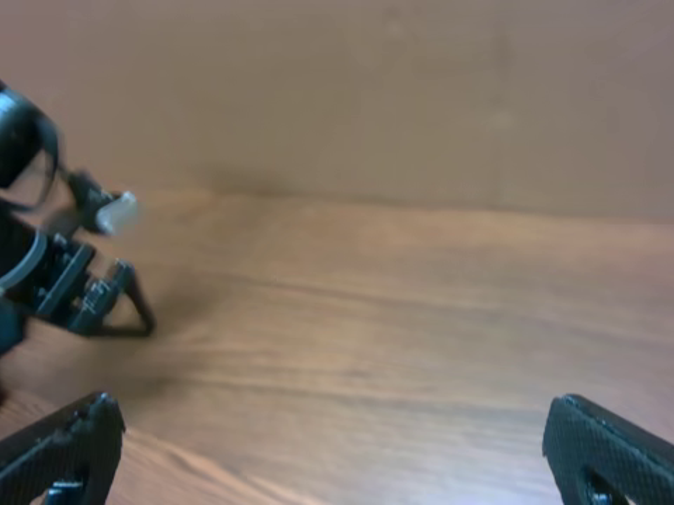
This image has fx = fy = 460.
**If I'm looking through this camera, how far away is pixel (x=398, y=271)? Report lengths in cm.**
53.2 cm

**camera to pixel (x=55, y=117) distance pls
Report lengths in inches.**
28.5 in

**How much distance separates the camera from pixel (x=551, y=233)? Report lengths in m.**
0.522 m

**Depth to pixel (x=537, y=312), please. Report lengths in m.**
0.452 m

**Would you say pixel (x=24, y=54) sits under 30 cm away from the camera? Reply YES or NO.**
NO

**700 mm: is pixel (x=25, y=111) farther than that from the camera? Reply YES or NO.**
NO

